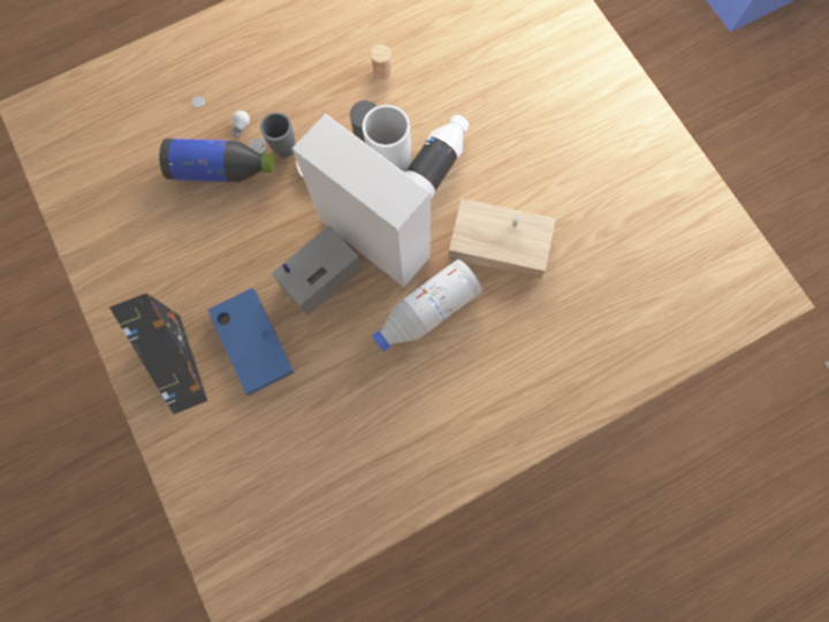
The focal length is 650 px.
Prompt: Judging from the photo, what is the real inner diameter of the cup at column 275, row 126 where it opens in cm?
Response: 4.2

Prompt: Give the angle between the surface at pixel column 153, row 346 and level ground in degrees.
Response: 41

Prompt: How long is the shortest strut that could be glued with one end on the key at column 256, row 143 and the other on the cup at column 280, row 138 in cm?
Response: 1.1

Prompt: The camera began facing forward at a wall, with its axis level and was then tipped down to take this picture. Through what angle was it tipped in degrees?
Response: 75

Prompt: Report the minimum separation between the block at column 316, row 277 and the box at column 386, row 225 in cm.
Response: 0.9

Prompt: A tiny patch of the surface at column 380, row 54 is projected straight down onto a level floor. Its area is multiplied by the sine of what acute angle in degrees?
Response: 89

